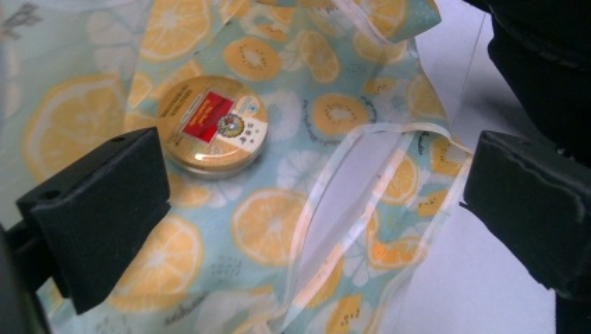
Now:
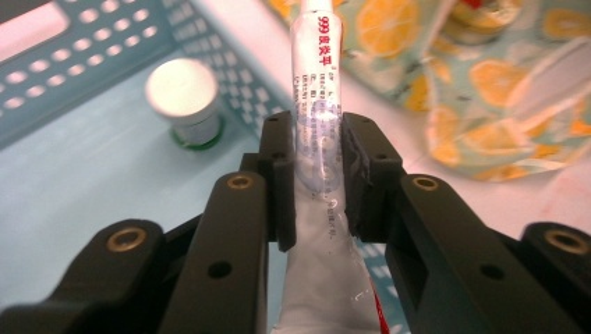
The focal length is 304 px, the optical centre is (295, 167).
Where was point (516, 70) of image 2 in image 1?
[292, 197]
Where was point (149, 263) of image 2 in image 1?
on the gripper
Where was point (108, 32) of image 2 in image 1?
out of view
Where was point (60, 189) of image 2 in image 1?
out of view
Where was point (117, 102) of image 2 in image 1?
out of view
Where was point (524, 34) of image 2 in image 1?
[293, 142]
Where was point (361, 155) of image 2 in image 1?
moved
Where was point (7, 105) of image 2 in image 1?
out of view
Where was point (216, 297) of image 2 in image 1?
on the gripper
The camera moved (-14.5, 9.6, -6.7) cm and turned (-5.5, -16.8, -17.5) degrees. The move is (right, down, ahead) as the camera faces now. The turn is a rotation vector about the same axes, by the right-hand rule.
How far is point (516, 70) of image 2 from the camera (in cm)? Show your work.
Same point in image 1: (292, 197)
Lens distortion: small
Corrected for the turn = (292, 197) rotated by (5.5, 16.8, 17.5) degrees = (377, 180)
Parallax in x = 377 - 516 = -139 px
Pixels from centre = 377 - 295 = 82 px
Depth = (focal length * move right - pixels from centre * move ahead) / parallax = (304 * (-14.5) - 82 * (-6.7)) / (-139) = (-4408 - (-549.4)) / (-139) = -3858.6 / (-139) = 27.8 cm
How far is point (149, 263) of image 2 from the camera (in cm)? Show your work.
Same point in image 1: it moves with the camera, so can't triangulate
Depth by eye: about 5.7 cm
